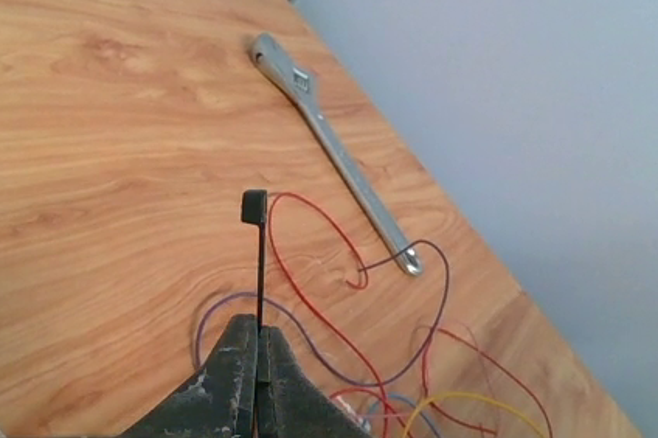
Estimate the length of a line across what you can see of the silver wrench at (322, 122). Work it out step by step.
Real span ≈ 22.6 cm
Edges: (261, 36), (417, 255)
Span in the image = √((417 − 261)² + (255 − 36)²) = 269 px
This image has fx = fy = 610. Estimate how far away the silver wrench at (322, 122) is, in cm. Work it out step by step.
Distance from the camera = focal length × real span / span in the image = 610 × 22.6 / 269 = 51.2 cm
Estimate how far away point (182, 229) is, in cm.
31.4
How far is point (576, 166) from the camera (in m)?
0.629
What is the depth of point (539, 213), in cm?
65.7
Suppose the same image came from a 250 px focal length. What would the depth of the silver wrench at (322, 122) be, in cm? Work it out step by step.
Distance from the camera = focal length × real span / span in the image = 250 × 22.6 / 269 = 21.0 cm
